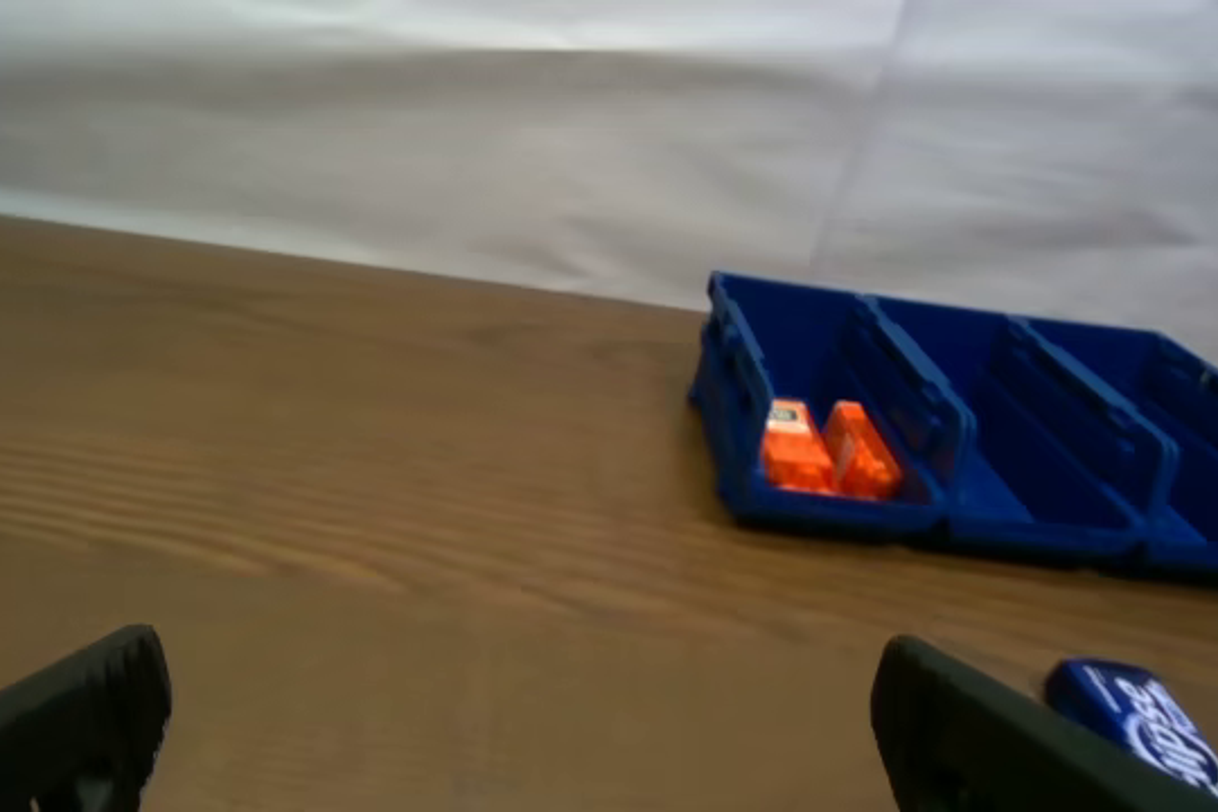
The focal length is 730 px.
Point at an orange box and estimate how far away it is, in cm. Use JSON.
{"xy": [869, 472], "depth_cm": 36.6}
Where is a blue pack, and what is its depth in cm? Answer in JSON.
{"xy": [1110, 695], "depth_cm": 28.0}
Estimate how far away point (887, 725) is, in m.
0.09
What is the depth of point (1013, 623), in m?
0.34
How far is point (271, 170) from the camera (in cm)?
56.9
